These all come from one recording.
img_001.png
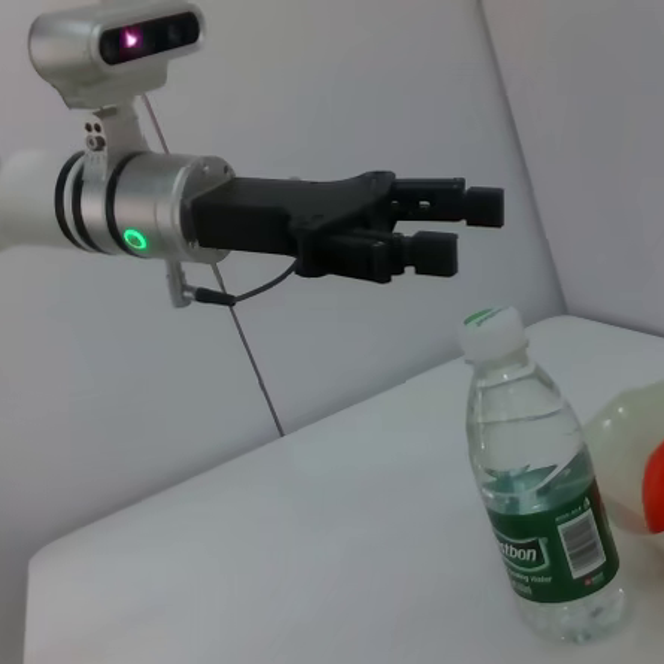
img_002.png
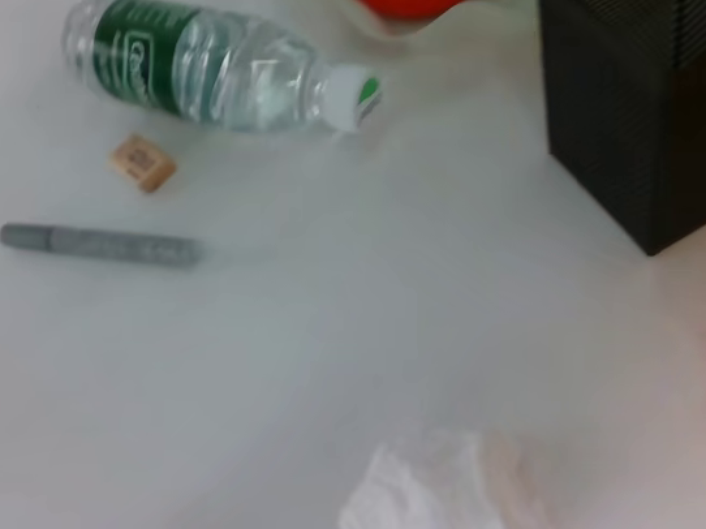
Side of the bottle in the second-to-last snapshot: right.
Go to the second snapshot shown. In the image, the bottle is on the left.
